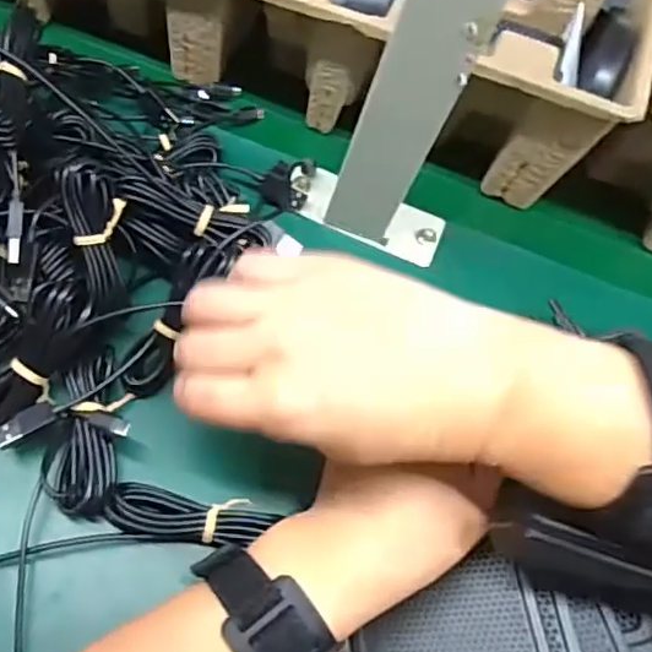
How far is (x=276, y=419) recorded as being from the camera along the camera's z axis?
24.5 cm

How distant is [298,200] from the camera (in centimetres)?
42.3

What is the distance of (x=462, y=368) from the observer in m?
0.263

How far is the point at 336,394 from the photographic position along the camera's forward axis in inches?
9.79

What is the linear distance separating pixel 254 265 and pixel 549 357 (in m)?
0.109

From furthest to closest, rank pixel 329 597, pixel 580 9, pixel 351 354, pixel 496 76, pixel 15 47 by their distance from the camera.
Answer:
pixel 580 9
pixel 496 76
pixel 15 47
pixel 329 597
pixel 351 354

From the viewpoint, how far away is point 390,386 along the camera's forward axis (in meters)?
0.256

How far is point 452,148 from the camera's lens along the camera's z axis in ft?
1.581

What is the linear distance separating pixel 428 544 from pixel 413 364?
0.274 feet

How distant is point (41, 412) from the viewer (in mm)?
323

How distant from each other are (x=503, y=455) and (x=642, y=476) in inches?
1.56

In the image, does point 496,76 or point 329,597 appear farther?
point 496,76

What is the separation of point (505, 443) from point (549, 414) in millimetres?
17

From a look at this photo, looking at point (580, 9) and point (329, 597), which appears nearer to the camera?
point (329, 597)

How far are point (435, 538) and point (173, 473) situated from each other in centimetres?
13.3

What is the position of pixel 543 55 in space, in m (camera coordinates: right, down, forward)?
(0.114, -0.149, 0.391)

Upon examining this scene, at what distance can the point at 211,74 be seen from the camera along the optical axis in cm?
46.1

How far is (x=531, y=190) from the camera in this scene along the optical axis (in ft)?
1.515

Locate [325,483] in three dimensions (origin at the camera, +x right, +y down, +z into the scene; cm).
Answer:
(-0.4, 7.1, 32.7)

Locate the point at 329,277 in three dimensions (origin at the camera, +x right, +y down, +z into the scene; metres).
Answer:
(-0.001, -0.019, 0.261)

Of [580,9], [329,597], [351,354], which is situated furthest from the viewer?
[580,9]

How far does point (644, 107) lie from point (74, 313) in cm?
31.4

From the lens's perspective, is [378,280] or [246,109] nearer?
[378,280]
